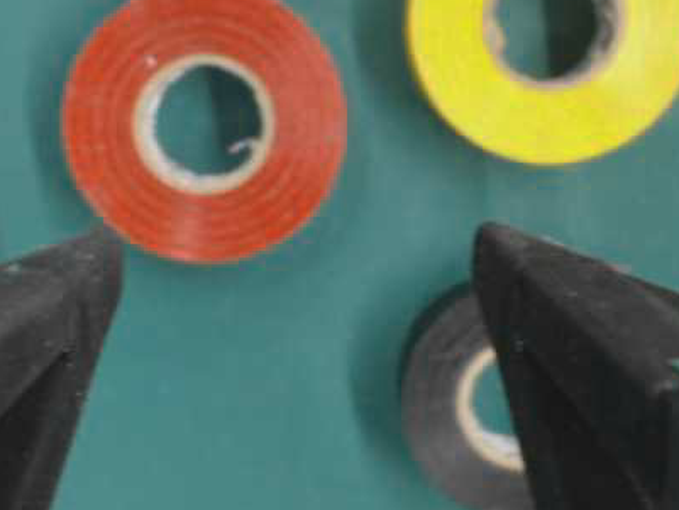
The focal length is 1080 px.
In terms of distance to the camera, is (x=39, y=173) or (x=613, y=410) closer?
(x=613, y=410)

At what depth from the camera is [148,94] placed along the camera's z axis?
0.281 m

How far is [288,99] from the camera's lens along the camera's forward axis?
0.921ft

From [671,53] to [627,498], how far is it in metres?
0.183

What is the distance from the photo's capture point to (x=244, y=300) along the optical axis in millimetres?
308

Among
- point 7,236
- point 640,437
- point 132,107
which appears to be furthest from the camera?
point 7,236

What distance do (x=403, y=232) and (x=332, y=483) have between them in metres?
0.076

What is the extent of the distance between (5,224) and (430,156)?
12.2cm

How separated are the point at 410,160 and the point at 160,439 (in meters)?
0.108

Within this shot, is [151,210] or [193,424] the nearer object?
[151,210]

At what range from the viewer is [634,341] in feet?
0.365

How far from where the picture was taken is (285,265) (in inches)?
12.07

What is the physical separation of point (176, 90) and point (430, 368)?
104 millimetres

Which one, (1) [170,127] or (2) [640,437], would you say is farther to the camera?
(1) [170,127]

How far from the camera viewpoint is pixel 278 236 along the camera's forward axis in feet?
0.942

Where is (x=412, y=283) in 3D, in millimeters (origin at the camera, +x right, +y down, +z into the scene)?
(21, 8, 309)

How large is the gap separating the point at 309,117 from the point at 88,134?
0.191 feet

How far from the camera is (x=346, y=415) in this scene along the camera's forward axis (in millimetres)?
314

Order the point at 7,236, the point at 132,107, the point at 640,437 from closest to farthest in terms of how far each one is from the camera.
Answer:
1. the point at 640,437
2. the point at 132,107
3. the point at 7,236

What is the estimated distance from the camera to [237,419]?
1.027 ft

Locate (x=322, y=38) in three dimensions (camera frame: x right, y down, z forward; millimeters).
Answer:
(-5, -60, 297)

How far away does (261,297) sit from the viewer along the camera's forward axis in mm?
308

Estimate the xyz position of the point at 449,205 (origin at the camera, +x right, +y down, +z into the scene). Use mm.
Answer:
(31, -14, 306)
